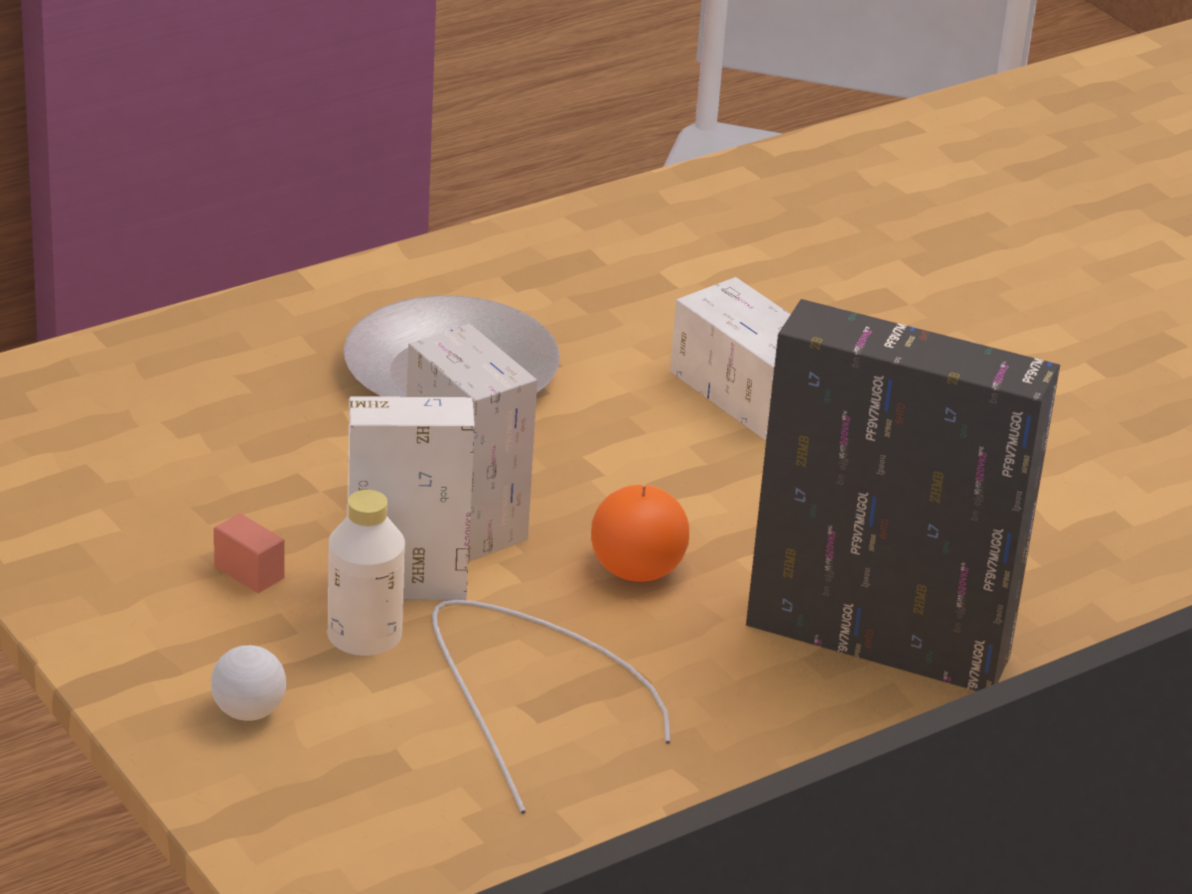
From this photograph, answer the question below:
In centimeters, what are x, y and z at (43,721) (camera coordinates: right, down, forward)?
(-66.1, 32.8, 375.4)

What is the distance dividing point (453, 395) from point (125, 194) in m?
1.84

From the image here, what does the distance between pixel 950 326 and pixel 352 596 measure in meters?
0.74

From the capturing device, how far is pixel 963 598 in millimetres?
2421

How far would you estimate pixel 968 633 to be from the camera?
243.6 cm

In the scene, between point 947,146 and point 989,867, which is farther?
point 947,146

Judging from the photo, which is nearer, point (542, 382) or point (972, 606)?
point (972, 606)

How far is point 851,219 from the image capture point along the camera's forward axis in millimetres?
3059

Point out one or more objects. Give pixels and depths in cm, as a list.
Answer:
- box (419, 483): 245.1 cm

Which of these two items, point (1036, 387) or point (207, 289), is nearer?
point (1036, 387)

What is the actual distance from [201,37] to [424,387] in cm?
175.9

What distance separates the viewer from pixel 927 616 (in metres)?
2.44

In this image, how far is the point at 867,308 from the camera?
2925 millimetres

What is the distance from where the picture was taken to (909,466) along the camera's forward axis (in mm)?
2375

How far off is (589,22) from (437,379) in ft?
9.58

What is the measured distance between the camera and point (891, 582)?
7.999 feet

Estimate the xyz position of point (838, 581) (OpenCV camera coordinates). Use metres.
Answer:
(0.190, 0.105, 2.457)

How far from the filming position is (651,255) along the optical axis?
2.98m
